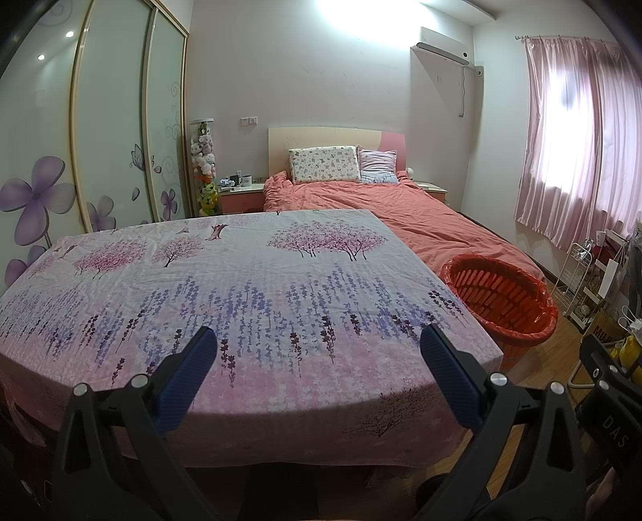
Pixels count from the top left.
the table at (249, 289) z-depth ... 0.36 metres.
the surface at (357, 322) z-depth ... 0.30 metres.
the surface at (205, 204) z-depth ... 2.15 metres.
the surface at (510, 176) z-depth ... 2.01 metres.
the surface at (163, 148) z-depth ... 1.53 metres.
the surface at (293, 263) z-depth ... 0.43 metres.
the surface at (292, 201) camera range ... 1.59 metres.
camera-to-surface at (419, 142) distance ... 2.42 metres.
